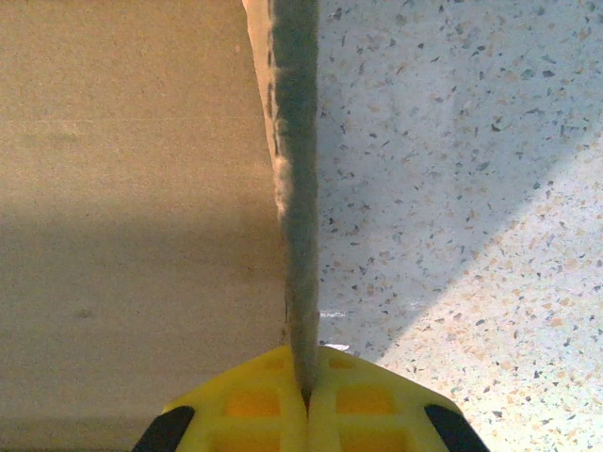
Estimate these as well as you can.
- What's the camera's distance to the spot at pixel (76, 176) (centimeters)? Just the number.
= 11.5
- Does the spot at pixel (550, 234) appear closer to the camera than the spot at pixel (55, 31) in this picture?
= nope
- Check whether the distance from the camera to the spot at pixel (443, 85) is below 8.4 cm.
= nope
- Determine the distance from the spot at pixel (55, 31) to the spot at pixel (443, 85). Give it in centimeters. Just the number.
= 11.7
